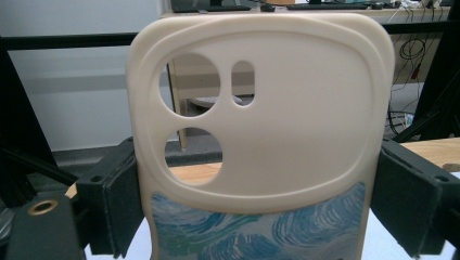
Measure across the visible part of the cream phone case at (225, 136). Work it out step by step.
Physical size ≈ 7.7 cm
Edges: (133, 136), (382, 136)
Apparent size = 382 − 133 = 249 px
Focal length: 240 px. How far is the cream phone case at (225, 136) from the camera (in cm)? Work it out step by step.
Distance = focal length × physical size ÷ apparent size = 240 × 7.7 ÷ 249 = 7.4 cm
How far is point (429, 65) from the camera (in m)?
1.42
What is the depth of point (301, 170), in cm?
7.4
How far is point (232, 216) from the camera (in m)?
0.07
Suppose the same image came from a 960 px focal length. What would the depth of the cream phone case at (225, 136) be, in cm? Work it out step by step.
Distance = focal length × physical size ÷ apparent size = 960 × 7.7 ÷ 249 = 29.7 cm
